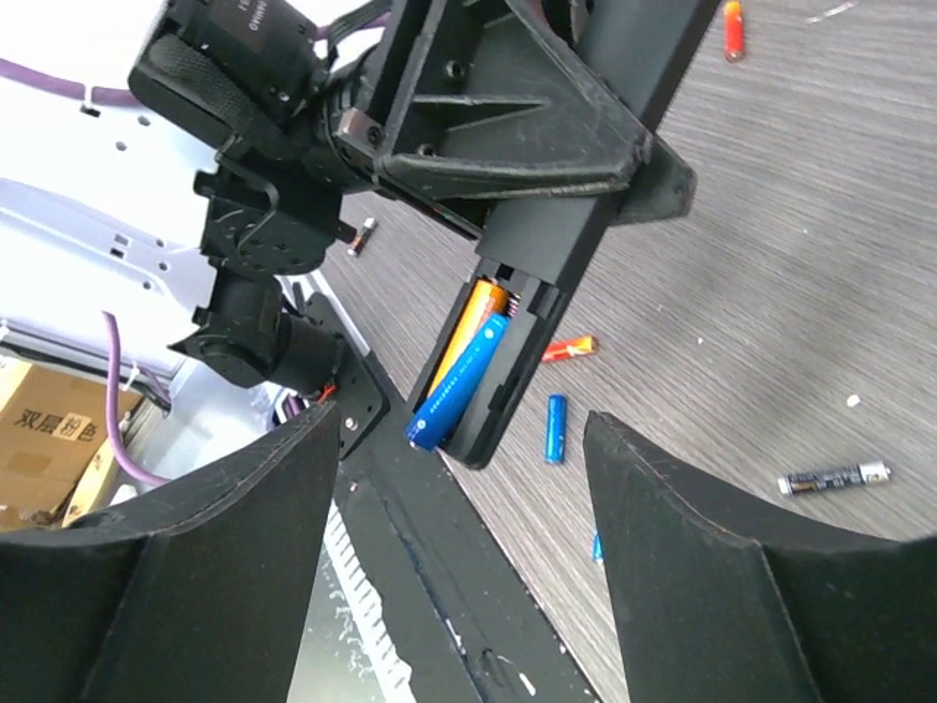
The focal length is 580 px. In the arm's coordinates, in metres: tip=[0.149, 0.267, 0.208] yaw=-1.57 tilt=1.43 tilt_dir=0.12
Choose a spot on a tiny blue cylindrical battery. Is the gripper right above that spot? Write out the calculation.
Tiny blue cylindrical battery: pixel (554, 450)
Going straight down, the gripper lands at: (478, 428)
Offset right in the image ≈ -0.082 m (measured parallel to the ground, though from here the point appears right of the landing spot)
Offset up in the image ≈ 0.060 m (measured parallel to the ground, though from here the point appears below the landing spot)
Image right, in the arm's axes = (cos(yaw), sin(yaw)) = (cos(-1.57), sin(-1.57)) = (0.001, -1.000)
Image up, in the arm's axes = (-sin(yaw), cos(yaw)) = (1.000, 0.001)
Move = offset right × image right + offset up × image up = -0.082 × (0.001, -1.000) + 0.060 × (1.000, 0.001) = (0.060, 0.082) m
New position = tip + move = (0.149, 0.267) + (0.060, 0.082) = (0.209, 0.349) m
Distance to move = √(0.060² + 0.082²) = 0.102 m
Lined up (within 0.02 m)? 0.102 ≥ 0.02, so no
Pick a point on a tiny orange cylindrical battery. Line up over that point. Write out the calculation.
Tiny orange cylindrical battery: pixel (737, 37)
Going straight down, the gripper lands at: (478, 428)
Offset right in the image ≈ 0.081 m
Offset up in the image ≈ 0.299 m
Image right, in the arm's axes = (cos(yaw), sin(yaw)) = (cos(-1.57), sin(-1.57)) = (0.001, -1.000)
Image up, in the arm's axes = (-sin(yaw), cos(yaw)) = (1.000, 0.001)
Move = offset right × image right + offset up × image up = 0.081 × (0.001, -1.000) + 0.299 × (1.000, 0.001) = (0.299, -0.081) m
New position = tip + move = (0.149, 0.267) + (0.299, -0.081) = (0.448, 0.186) m
Distance to move = √(0.299² + (-0.081)²) = 0.310 m
Lined up already (within 0.02 m)? 0.310 ≥ 0.02, so no
